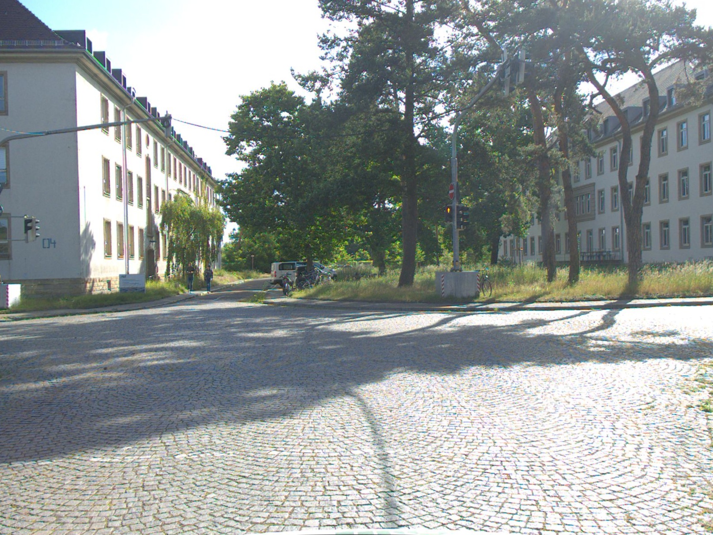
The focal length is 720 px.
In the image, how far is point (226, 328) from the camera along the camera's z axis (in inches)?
704

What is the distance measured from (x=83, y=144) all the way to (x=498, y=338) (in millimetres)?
29814

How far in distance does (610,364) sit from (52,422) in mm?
7569

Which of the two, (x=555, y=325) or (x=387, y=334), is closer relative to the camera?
(x=387, y=334)

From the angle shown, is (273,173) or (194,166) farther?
(194,166)

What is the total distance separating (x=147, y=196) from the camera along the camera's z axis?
53036mm

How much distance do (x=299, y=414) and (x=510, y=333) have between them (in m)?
8.57

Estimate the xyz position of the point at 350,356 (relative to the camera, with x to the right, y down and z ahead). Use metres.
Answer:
(-0.09, 1.41, 11.93)

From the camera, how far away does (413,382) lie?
9257 mm

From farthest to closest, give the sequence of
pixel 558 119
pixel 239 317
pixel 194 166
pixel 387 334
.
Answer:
pixel 194 166 → pixel 558 119 → pixel 239 317 → pixel 387 334

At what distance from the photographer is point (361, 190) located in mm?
33157

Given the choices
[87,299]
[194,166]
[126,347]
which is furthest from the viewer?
[194,166]

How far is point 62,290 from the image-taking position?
36.7 m

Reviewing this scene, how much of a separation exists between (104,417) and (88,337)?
9747mm

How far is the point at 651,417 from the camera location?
714 centimetres

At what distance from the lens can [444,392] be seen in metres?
8.55

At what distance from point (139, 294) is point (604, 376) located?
96.7ft

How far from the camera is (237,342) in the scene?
14508 mm

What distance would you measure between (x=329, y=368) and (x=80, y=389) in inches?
135

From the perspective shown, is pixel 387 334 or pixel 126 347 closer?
pixel 126 347

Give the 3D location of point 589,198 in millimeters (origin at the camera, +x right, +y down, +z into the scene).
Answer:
(23136, -6493, 71395)

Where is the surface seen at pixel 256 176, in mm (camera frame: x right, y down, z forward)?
(-6133, -5352, 44325)

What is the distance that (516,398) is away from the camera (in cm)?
800
